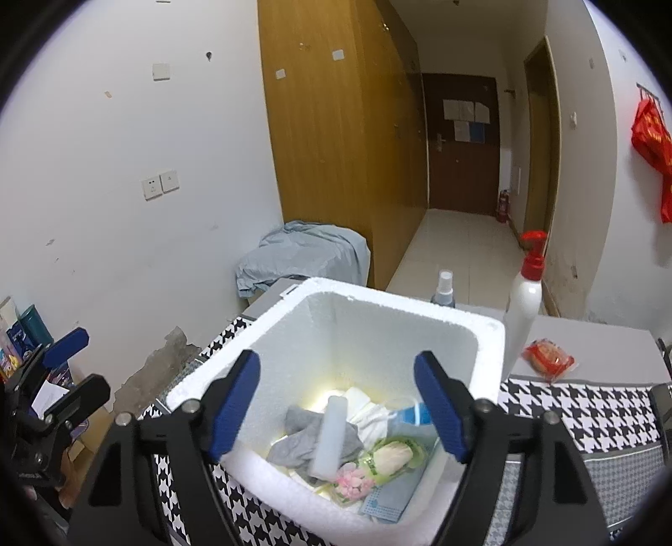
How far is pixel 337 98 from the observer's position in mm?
1054

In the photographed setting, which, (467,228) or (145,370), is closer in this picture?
(145,370)

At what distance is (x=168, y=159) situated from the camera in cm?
80.8

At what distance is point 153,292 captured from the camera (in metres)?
0.878

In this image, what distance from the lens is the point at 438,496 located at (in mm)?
76

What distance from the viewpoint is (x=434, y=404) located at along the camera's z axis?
8.4cm

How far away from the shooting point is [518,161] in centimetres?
219.1

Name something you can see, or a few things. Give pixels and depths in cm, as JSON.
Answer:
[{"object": "white foam tube", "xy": [332, 437], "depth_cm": 19.9}, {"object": "white foam box", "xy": [479, 337], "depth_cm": 15.5}, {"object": "red snack pack", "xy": [548, 358], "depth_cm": 26.7}, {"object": "grey sock", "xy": [294, 440], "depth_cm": 20.3}, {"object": "small spray bottle", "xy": [444, 289], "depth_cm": 30.0}, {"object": "pump bottle", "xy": [525, 303], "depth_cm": 22.6}]

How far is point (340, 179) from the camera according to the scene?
130.3 cm

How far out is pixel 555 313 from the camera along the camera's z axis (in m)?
1.242

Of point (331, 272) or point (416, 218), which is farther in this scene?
point (416, 218)

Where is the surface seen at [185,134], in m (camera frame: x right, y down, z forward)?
(-0.660, -0.664, 0.841)

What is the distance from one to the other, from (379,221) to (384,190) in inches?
8.48

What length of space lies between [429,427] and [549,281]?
1.974 meters

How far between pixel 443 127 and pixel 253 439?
381.4cm

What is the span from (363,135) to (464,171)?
8.677 feet

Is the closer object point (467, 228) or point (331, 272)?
point (331, 272)

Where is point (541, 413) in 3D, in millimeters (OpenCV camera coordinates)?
(262, 163, 220)
